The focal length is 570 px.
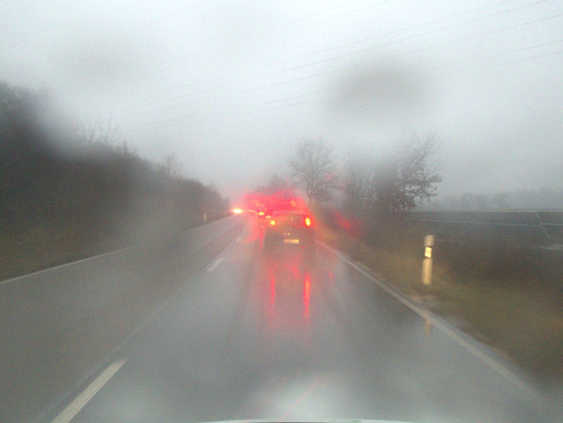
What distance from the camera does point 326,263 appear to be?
17544 mm

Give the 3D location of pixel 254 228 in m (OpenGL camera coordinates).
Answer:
(-2.18, -1.29, -46.12)

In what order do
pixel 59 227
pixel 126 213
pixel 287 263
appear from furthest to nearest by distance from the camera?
pixel 126 213
pixel 59 227
pixel 287 263

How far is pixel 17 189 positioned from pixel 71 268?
31.2ft

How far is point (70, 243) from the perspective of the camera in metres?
24.7

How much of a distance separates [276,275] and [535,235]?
24.7ft

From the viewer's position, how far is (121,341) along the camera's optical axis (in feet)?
22.2

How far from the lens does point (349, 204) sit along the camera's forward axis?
4832 centimetres

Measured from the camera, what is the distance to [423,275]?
11.4 metres

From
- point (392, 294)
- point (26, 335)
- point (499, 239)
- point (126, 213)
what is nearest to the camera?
point (26, 335)

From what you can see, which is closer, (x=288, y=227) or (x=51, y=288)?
(x=51, y=288)

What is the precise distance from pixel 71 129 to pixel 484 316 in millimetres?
26659

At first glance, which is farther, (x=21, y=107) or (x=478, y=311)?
(x=21, y=107)

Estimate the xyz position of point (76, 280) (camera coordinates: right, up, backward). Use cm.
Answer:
(-428, -137, -1193)

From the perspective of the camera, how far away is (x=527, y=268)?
15181 millimetres

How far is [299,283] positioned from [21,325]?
1097cm

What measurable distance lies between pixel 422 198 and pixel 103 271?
77.8 ft

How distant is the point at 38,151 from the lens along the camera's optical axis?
2540 cm

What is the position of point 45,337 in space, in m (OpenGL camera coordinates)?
(-2.83, -1.44, -6.85)

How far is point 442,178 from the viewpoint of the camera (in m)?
33.5

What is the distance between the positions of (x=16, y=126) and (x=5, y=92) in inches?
115

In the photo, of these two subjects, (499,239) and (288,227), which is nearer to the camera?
(499,239)

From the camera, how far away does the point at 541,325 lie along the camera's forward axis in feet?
24.8
